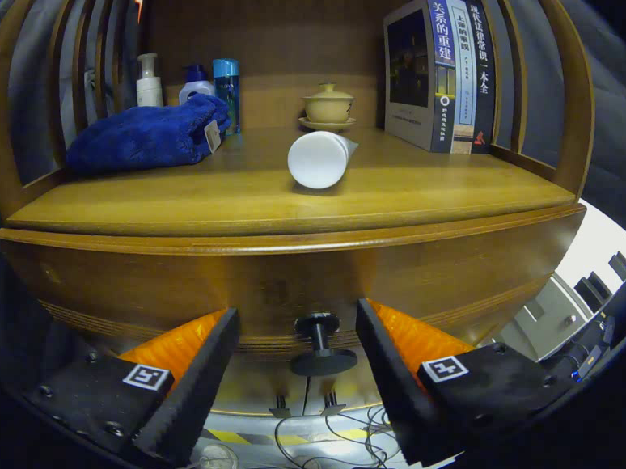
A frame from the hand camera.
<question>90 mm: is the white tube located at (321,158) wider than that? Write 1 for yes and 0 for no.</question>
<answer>0</answer>
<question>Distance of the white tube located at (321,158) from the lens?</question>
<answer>Looks like 15.5 cm.</answer>
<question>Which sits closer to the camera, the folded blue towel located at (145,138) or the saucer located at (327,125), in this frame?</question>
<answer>The folded blue towel, it seems.</answer>
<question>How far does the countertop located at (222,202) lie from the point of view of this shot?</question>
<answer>Approximately 15.6 cm.</answer>
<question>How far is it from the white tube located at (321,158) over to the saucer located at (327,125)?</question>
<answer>approx 24.1 cm</answer>
